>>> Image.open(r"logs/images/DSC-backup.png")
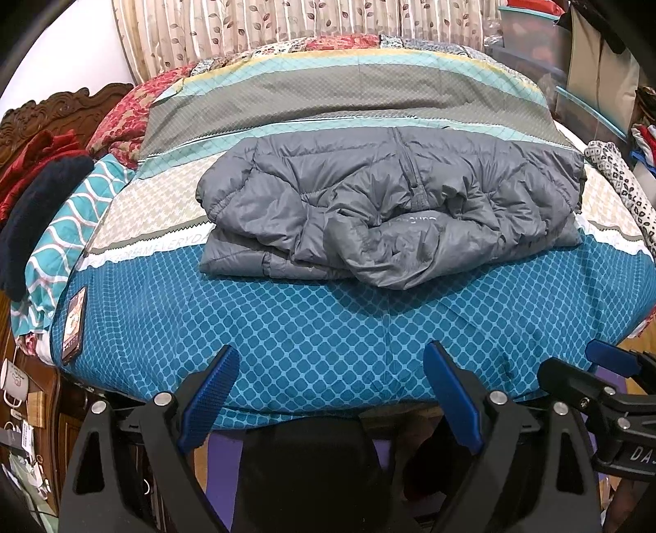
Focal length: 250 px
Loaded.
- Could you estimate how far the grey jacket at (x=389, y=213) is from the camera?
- Seen from the camera, the grey jacket at (x=389, y=213) lies at a depth of 0.240 metres.
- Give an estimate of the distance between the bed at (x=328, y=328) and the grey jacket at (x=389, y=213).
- The distance of the bed at (x=328, y=328) from the grey jacket at (x=389, y=213) is about 0.127 metres.
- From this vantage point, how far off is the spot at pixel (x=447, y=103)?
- Measured from the camera, the spot at pixel (x=447, y=103) is 0.522 metres away.
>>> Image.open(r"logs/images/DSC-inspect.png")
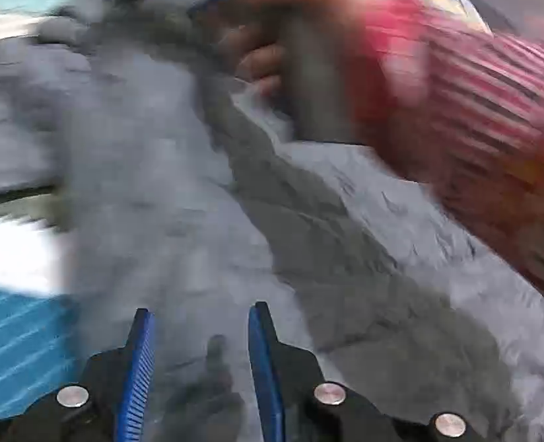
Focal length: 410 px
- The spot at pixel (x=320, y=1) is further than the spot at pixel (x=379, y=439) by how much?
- The camera's distance to the spot at pixel (x=320, y=1) is greater than its distance to the spot at pixel (x=379, y=439) by 0.092 metres.
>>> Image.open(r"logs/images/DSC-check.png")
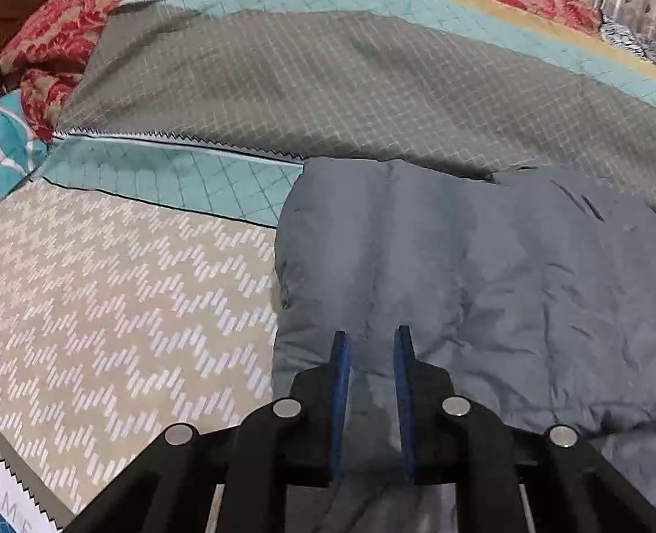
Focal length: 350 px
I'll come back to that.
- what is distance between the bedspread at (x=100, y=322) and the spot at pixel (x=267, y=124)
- The segment joining the bedspread at (x=100, y=322) and the spot at pixel (x=267, y=124) has a length of 0.247 metres.
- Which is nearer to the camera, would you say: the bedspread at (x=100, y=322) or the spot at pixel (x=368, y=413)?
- Comparing how far the bedspread at (x=100, y=322) and the spot at pixel (x=368, y=413) are from the camera, the nearer is the spot at pixel (x=368, y=413).
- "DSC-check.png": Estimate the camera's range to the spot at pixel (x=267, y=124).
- The spot at pixel (x=267, y=124) is at a depth of 0.338 metres.
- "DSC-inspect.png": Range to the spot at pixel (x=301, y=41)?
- Looking through the camera, the spot at pixel (x=301, y=41) is about 0.169 metres away.
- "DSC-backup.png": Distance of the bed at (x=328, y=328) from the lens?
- The bed at (x=328, y=328) has a depth from the camera of 0.230 metres.
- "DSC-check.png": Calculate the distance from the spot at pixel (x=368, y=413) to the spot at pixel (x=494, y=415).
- Taking depth into account, the spot at pixel (x=368, y=413) and the spot at pixel (x=494, y=415) are 0.092 metres apart.
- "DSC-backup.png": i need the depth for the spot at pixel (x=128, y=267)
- The distance between the lens and the spot at pixel (x=128, y=267) is 0.338 metres.
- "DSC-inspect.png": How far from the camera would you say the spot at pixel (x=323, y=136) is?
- The z-distance from the camera to the spot at pixel (x=323, y=136) is 0.175 metres.
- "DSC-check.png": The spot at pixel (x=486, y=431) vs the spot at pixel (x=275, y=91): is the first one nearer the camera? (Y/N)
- Y
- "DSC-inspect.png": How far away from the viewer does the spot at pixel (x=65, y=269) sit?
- Looking through the camera, the spot at pixel (x=65, y=269) is about 0.188 metres away.
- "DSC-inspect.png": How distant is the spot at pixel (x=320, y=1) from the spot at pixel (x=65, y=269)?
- The straight-line distance between the spot at pixel (x=65, y=269) and the spot at pixel (x=320, y=1) is 0.180 metres.
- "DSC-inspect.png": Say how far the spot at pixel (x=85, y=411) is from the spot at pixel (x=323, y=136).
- The spot at pixel (x=323, y=136) lies at a distance from the spot at pixel (x=85, y=411) of about 0.144 metres.
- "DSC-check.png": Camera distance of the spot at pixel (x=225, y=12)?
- The distance from the camera to the spot at pixel (x=225, y=12) is 0.389 metres.
